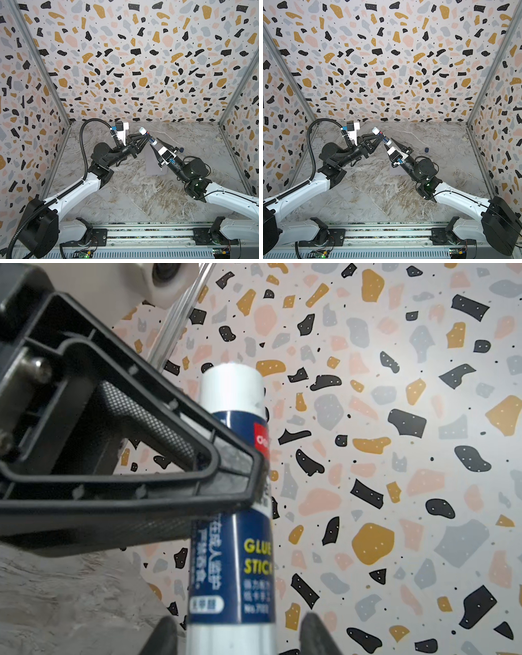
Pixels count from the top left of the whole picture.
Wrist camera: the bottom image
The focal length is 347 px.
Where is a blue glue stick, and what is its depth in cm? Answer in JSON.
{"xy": [237, 535], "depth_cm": 9.6}
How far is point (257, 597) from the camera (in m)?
0.092
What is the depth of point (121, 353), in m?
0.104
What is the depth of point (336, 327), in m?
0.645
